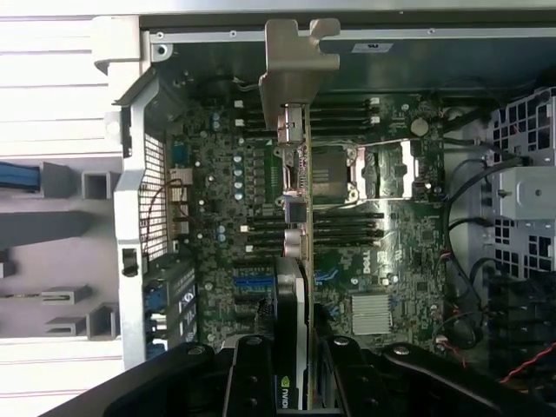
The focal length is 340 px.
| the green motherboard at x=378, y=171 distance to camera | 387 millimetres |
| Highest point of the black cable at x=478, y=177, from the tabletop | 84 millimetres |
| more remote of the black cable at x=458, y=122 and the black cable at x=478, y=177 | the black cable at x=458, y=122 |
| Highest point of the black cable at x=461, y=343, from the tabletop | 28 millimetres |
